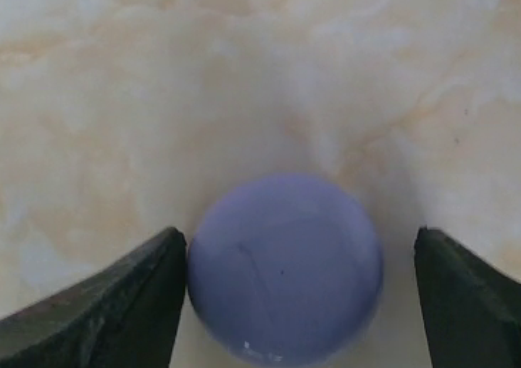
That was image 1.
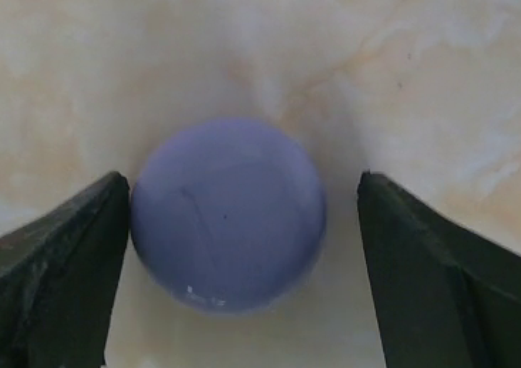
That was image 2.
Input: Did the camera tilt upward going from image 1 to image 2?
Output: no
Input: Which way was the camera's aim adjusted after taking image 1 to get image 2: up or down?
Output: down
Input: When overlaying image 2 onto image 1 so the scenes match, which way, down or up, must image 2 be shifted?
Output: down
